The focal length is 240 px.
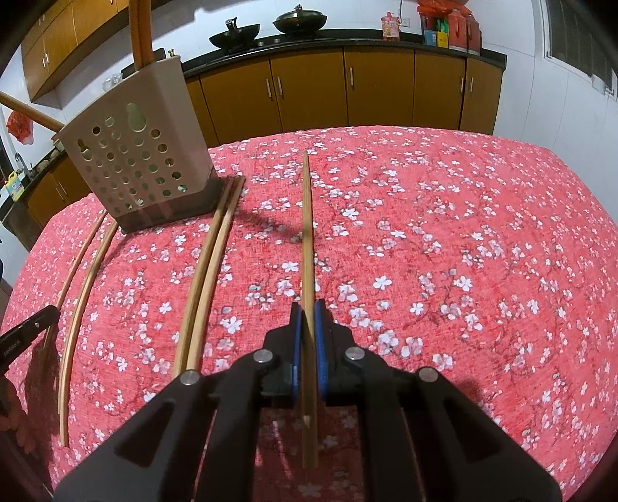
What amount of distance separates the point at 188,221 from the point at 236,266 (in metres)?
0.085

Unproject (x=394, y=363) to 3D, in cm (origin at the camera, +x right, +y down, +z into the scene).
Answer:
(4.4, 5.7, 10.7)

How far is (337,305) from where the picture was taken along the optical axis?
134 millimetres

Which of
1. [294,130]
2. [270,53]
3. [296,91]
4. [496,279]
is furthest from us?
[294,130]

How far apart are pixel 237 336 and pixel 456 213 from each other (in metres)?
0.190

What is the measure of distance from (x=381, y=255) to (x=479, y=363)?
0.095 meters

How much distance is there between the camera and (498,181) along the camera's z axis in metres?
0.198

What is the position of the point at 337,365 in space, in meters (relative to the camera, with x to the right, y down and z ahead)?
(0.010, 0.037, 0.072)

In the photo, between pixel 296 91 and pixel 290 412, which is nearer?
pixel 290 412

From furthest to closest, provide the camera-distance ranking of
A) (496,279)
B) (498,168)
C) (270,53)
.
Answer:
1. (270,53)
2. (498,168)
3. (496,279)

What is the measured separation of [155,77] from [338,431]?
0.238 m

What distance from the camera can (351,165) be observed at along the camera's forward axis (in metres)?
0.230

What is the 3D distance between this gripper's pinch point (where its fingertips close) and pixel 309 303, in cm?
0.8

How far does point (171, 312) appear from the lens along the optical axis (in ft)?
0.464

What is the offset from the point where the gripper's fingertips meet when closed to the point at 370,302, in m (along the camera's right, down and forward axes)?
(0.035, -0.007, 0.003)

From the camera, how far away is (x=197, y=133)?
181mm

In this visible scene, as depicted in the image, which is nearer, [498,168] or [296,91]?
[498,168]

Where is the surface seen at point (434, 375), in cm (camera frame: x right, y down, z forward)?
(4.0, 3.9, 6.0)

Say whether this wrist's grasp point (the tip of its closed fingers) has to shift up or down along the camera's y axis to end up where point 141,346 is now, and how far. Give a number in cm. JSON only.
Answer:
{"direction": "down", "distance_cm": 2.9}

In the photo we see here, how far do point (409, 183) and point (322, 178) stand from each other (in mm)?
84

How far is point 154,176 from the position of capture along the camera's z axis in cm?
16.9

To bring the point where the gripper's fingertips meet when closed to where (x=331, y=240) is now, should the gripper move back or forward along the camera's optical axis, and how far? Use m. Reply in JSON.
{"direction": "forward", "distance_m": 0.037}

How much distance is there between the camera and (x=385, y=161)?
230mm

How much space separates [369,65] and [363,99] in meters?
0.213

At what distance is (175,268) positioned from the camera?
16.7 centimetres

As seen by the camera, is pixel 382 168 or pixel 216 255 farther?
pixel 382 168

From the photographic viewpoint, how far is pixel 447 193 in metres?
0.189
